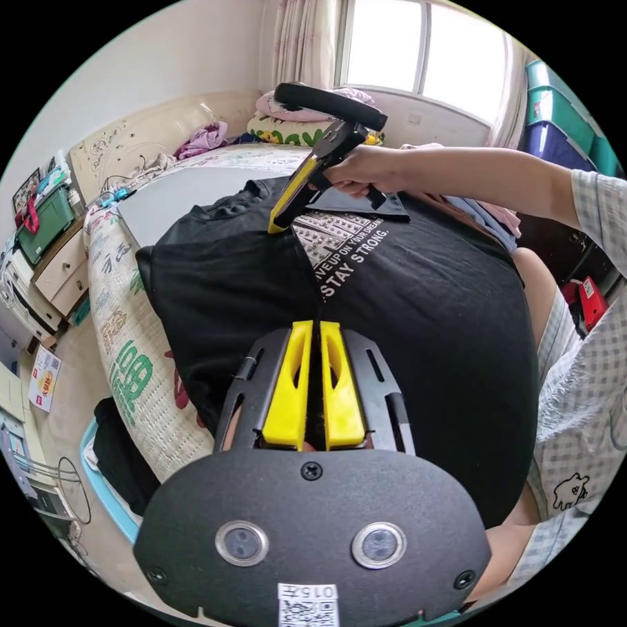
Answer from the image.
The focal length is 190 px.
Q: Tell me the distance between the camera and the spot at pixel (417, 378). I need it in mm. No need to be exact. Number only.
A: 173
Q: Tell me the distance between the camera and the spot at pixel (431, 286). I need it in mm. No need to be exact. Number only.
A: 240
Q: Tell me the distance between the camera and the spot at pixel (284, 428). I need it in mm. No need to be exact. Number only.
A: 61
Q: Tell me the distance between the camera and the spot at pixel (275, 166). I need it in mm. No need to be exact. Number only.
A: 624
